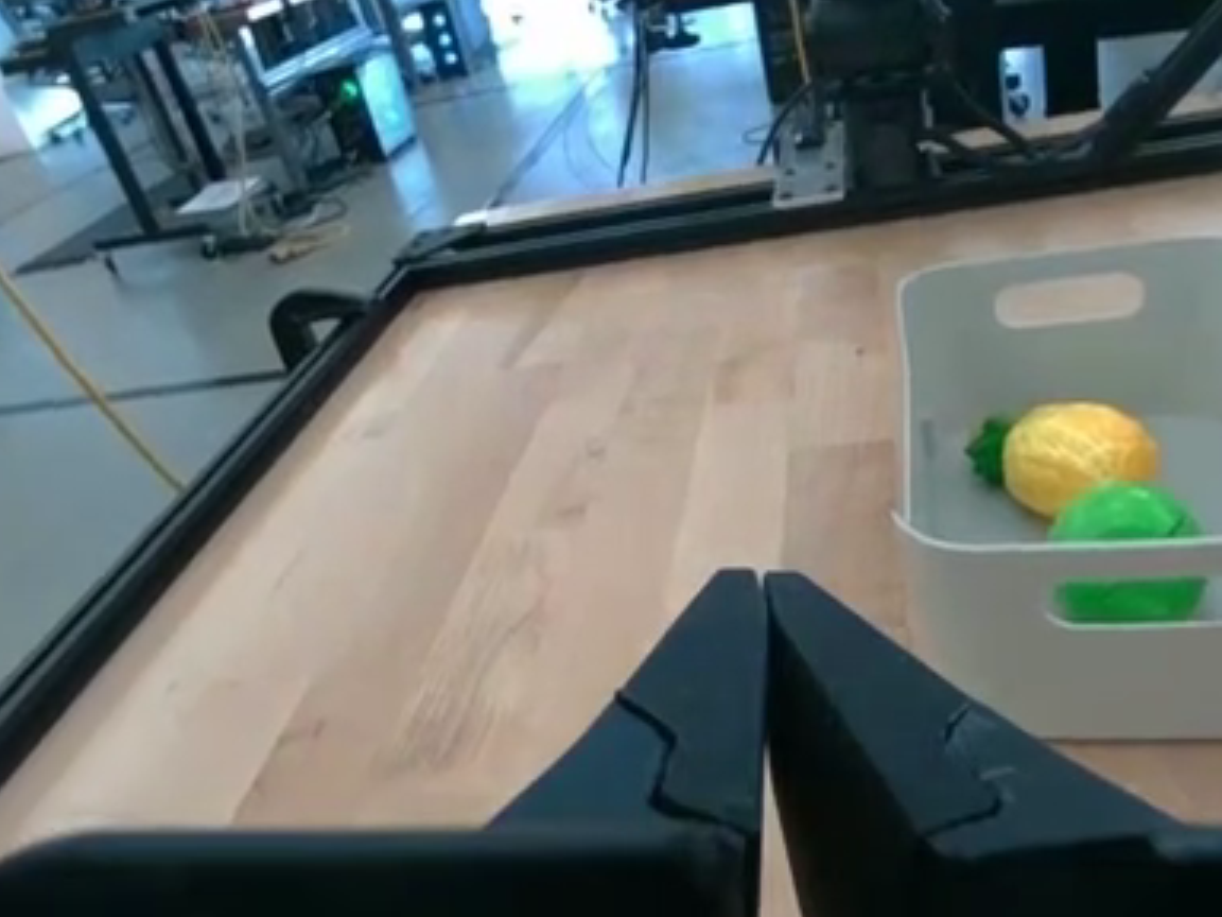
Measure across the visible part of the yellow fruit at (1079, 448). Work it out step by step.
Physical span ≈ 5.3 cm
Edge pixels: (1002, 478), (1142, 425)
Span in pixels = √((1142 − 1002)² + (478 − 425)²) = 150 px
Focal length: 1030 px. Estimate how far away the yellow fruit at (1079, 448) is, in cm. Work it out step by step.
Distance from the camera = focal length × physical span ÷ span in pixels = 1030 × 5.3 ÷ 150 = 36.4 cm
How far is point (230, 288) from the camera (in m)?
3.690
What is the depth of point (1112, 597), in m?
0.294
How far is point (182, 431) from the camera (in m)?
2.763
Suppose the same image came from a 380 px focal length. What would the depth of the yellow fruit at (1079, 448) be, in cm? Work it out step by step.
Distance from the camera = focal length × physical span ÷ span in pixels = 380 × 5.3 ÷ 150 = 13.4 cm
